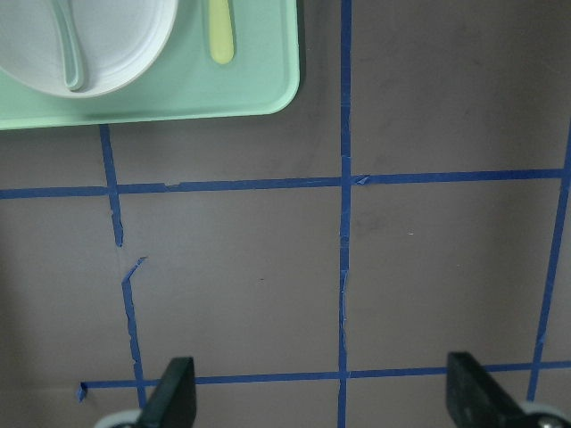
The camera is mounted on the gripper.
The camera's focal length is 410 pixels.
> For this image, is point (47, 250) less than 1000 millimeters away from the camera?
Yep
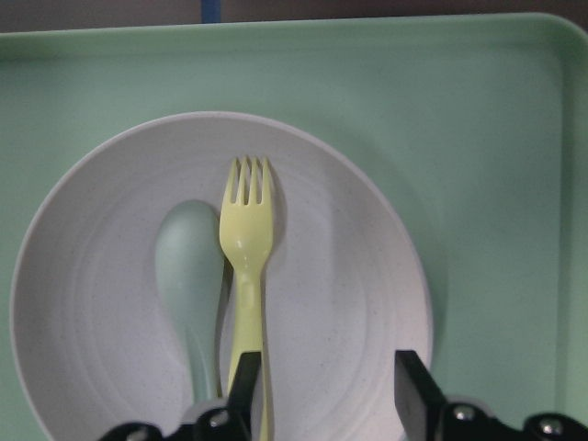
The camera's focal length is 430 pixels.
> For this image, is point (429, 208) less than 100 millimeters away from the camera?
Nope
